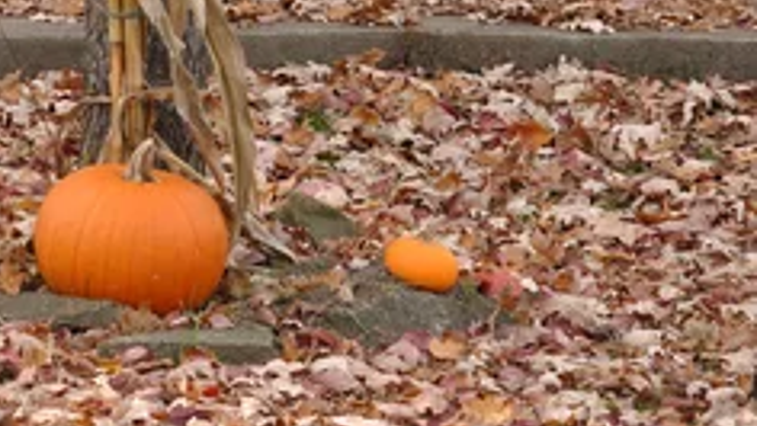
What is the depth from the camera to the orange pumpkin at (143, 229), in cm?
881.7
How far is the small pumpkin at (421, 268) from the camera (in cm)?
906.3
